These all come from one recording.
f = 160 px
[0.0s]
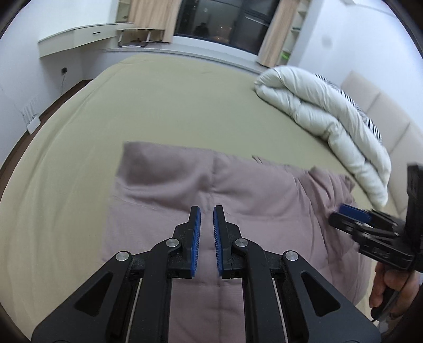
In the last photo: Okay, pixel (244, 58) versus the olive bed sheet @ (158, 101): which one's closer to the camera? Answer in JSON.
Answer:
{"result": "olive bed sheet @ (158, 101)"}
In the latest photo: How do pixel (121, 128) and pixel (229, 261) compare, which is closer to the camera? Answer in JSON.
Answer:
{"result": "pixel (229, 261)"}
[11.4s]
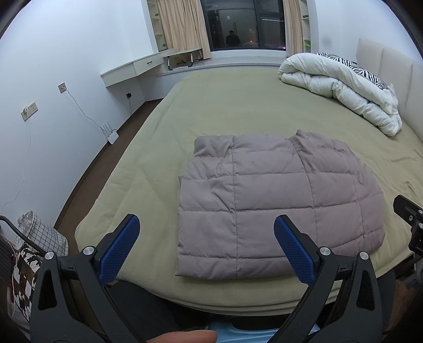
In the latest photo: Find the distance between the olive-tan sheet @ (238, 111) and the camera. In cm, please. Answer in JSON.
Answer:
{"result_cm": 71.7}
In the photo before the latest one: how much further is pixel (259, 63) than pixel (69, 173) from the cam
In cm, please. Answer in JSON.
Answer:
{"result_cm": 228.4}
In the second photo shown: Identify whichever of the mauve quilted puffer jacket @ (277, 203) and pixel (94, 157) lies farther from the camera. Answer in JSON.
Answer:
{"result": "pixel (94, 157)"}
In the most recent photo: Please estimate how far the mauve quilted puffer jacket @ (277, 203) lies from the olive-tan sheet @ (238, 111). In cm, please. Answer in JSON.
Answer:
{"result_cm": 58.8}
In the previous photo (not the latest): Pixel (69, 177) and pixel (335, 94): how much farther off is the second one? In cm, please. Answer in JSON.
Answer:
{"result_cm": 33.5}
